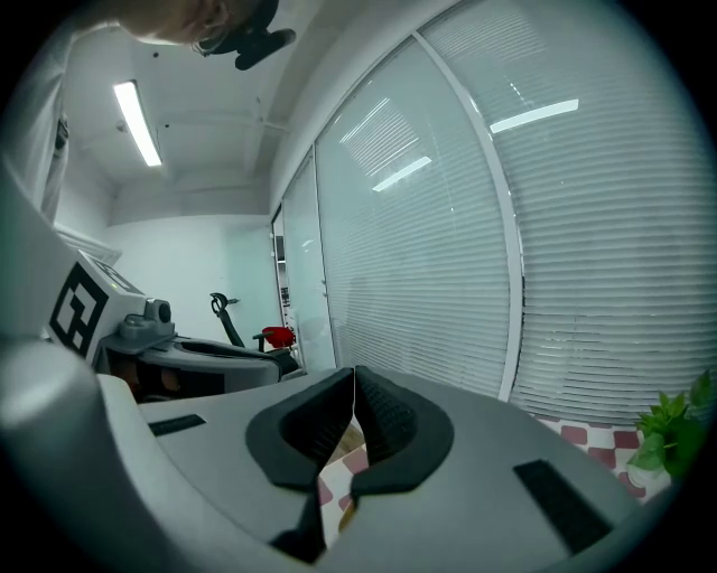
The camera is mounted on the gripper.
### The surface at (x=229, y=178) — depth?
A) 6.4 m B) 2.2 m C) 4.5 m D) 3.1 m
B) 2.2 m

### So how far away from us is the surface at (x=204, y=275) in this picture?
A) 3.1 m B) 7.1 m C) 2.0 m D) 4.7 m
C) 2.0 m

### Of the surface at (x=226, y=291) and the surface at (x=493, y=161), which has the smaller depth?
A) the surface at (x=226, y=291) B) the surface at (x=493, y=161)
B) the surface at (x=493, y=161)

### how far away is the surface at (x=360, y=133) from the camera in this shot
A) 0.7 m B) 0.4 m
A) 0.7 m

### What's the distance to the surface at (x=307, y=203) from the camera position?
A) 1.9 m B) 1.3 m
B) 1.3 m

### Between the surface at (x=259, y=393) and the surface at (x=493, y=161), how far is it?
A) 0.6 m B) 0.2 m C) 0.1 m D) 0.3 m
A) 0.6 m

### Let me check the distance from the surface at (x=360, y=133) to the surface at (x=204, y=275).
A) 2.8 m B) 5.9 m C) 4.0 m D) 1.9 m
A) 2.8 m

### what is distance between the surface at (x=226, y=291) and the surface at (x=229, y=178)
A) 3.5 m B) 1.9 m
B) 1.9 m

